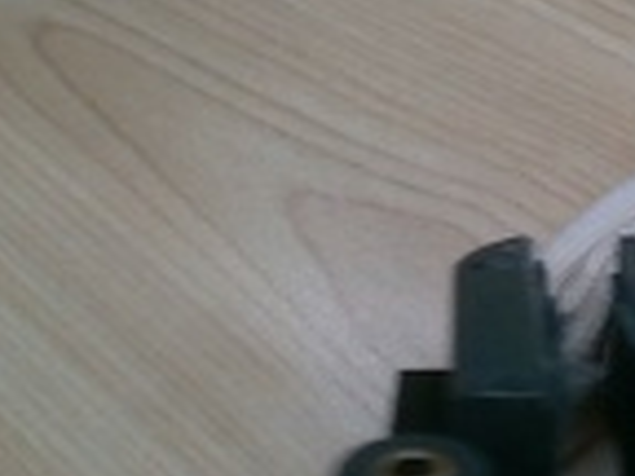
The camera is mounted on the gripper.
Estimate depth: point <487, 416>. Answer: roughly 7.4 cm
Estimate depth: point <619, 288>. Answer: roughly 9.0 cm
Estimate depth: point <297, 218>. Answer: roughly 13.9 cm
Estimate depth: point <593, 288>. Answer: roughly 9.7 cm
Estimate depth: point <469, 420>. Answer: roughly 7.5 cm
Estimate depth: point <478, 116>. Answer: roughly 14.4 cm
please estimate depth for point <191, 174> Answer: roughly 14.7 cm
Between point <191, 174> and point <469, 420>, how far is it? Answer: roughly 8.2 cm
